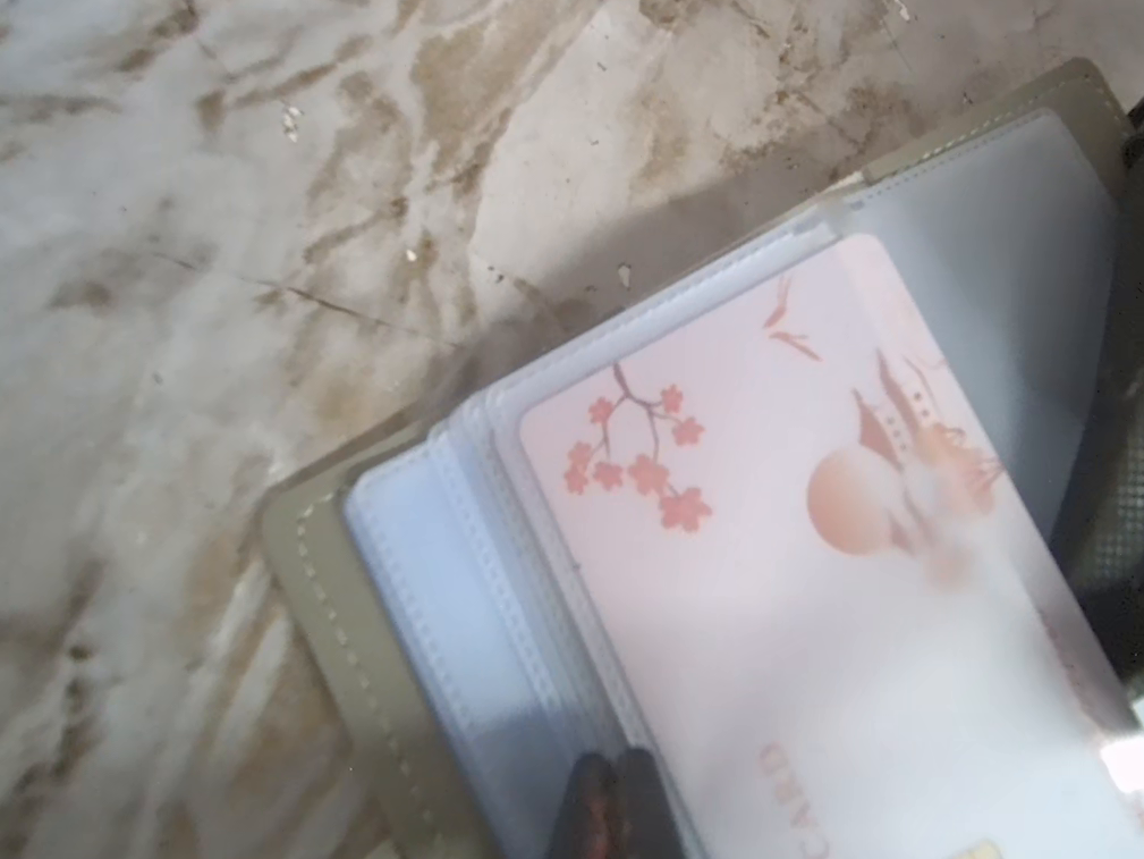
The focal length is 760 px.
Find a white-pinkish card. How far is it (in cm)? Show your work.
Location: (947, 835)
Edge pixels: (672, 776), (1055, 572)
Size in the image = √((1055 - 672)² + (776 - 572)²) = 434 px
Actual size ≈ 5.2 cm
Depth = focal length · actual size / size in the image = 760 · 5.2 / 434 = 9.1 cm
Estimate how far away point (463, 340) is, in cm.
11.7
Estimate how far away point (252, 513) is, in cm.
9.9
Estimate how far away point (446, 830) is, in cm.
9.2
